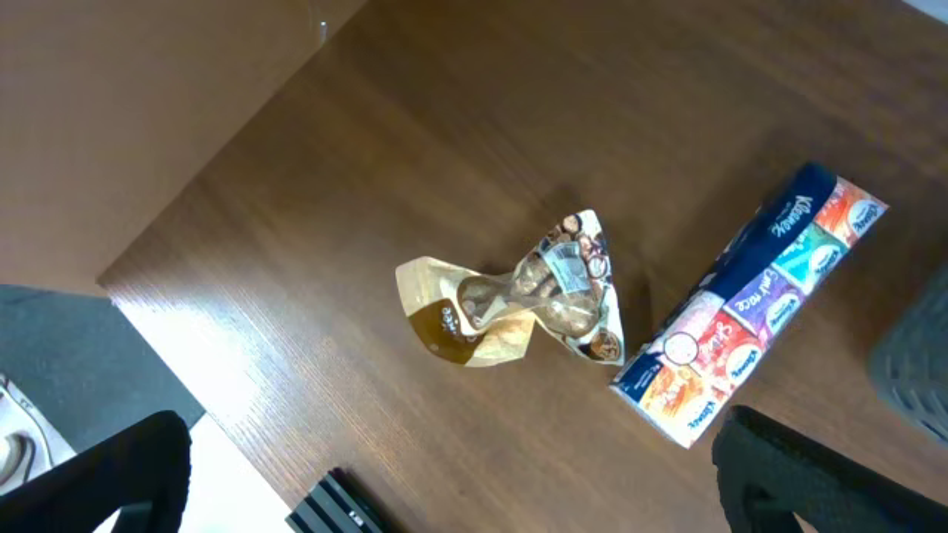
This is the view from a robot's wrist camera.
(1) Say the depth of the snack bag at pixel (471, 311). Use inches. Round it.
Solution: 17 in
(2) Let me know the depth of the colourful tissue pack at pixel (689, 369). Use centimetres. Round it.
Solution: 39 cm
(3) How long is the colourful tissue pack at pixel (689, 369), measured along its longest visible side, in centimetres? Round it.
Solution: 26 cm
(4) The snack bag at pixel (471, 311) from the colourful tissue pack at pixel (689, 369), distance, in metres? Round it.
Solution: 0.19 m
